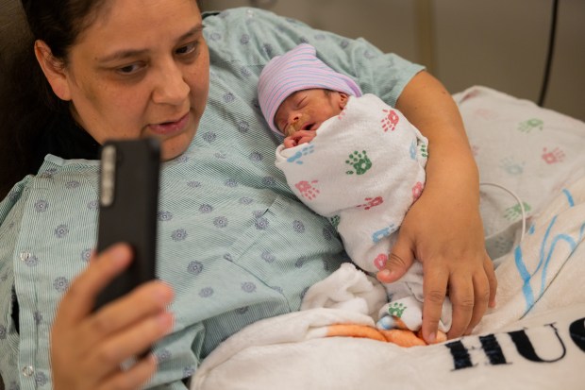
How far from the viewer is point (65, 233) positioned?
0.94 metres

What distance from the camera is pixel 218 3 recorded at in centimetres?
187

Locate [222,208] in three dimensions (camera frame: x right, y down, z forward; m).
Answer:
(-0.11, 0.02, 1.00)

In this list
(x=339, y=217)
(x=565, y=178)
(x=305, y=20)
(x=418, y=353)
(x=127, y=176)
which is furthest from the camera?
(x=305, y=20)

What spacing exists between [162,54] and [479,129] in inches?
28.7

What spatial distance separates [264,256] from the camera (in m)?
0.97

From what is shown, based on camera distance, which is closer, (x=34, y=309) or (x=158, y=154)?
(x=158, y=154)

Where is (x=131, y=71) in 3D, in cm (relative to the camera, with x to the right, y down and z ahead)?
(-22, -17, 91)

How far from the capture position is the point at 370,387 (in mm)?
815

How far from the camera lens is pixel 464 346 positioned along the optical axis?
85cm

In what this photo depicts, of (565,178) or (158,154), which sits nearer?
(158,154)

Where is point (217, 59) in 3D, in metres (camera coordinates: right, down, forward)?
(-0.14, -0.25, 1.21)

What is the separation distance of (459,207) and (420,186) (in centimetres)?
7

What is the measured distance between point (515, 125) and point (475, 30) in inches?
30.0

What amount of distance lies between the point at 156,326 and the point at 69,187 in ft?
1.78

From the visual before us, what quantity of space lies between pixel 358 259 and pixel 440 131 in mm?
284

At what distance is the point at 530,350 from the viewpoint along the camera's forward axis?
2.69ft

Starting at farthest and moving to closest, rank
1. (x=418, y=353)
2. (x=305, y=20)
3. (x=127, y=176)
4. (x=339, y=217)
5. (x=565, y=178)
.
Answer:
1. (x=305, y=20)
2. (x=565, y=178)
3. (x=339, y=217)
4. (x=418, y=353)
5. (x=127, y=176)

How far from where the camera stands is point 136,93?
0.92 meters

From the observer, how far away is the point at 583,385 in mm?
771

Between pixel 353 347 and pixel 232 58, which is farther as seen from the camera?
pixel 232 58

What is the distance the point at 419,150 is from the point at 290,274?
30 cm

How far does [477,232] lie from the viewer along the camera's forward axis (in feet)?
3.36
